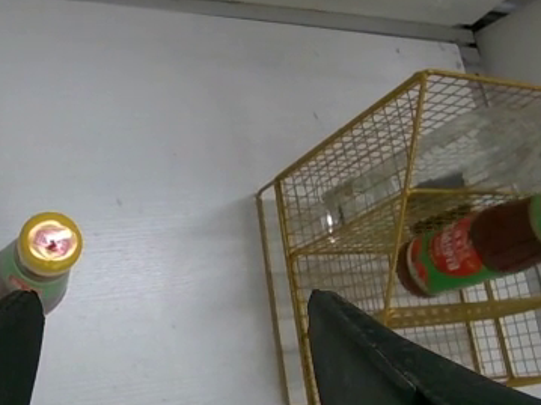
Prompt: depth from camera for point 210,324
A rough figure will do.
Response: 53 cm

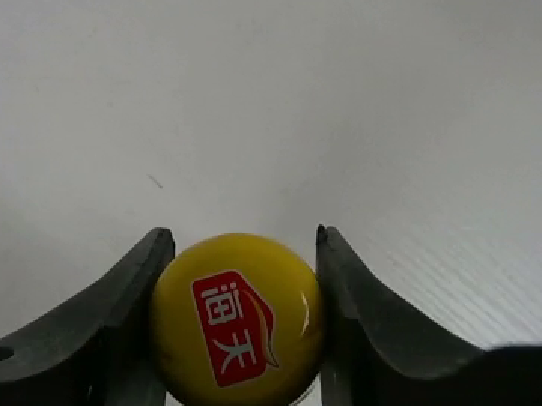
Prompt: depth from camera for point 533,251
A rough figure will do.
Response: 29 cm

